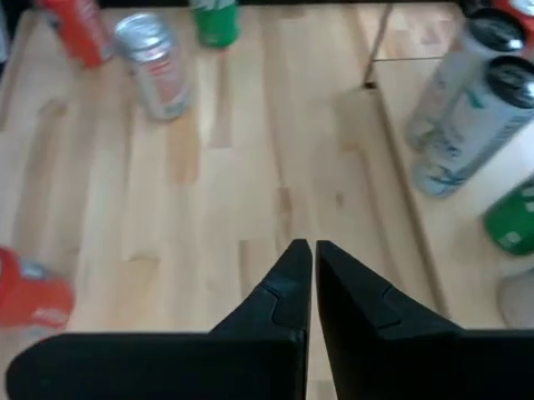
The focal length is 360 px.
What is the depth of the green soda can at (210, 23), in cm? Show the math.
Real size ≈ 5.9 cm
Endpoints: (196, 23), (237, 23)
Size in pixels = 237 - 196 = 41 px
Depth = focal length × real size / size in pixels = 360 × 5.9 / 41 = 51.8 cm
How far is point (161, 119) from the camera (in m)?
0.489
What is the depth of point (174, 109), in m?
0.478
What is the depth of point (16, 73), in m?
0.510
